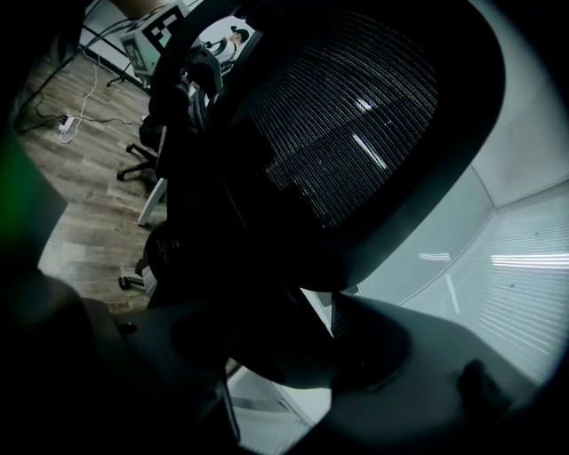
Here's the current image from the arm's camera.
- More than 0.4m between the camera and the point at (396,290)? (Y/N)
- Y
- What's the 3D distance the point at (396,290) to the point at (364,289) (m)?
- 0.209m
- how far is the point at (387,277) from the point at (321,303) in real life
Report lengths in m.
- 0.426m
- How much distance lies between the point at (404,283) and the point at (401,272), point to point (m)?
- 0.070m
